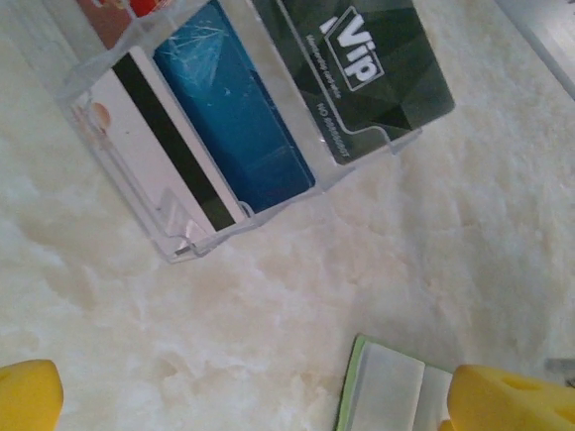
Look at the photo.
Self-check: in my camera frame, up or down to aim at the black card? Answer in a sentence.
Camera frame says up.
